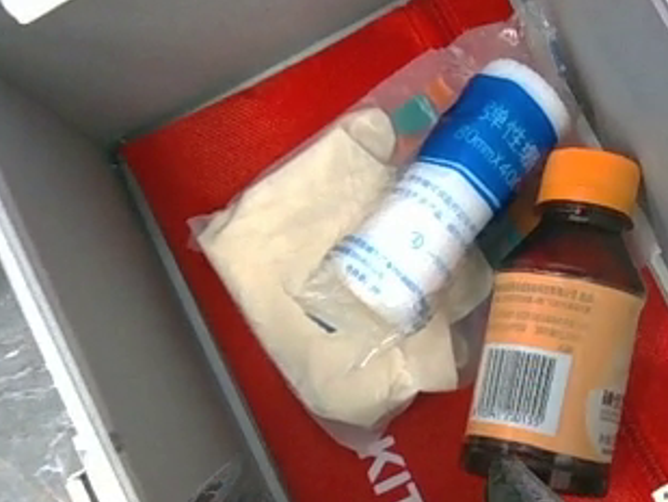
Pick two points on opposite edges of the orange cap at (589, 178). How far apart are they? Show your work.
Real span ≈ 2.7 cm
Edges: (542, 171), (636, 186)
Apparent span = √((636 − 542)² + (186 − 171)²) = 95 px
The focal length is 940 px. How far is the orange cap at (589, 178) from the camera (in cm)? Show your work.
Distance from the camera = focal length × real span / apparent span = 940 × 2.7 / 95 = 26.7 cm
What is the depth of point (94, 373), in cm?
21.2
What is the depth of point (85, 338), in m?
0.219
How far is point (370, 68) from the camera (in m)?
0.306
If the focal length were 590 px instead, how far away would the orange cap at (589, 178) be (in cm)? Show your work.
Distance from the camera = focal length × real span / apparent span = 590 × 2.7 / 95 = 16.8 cm
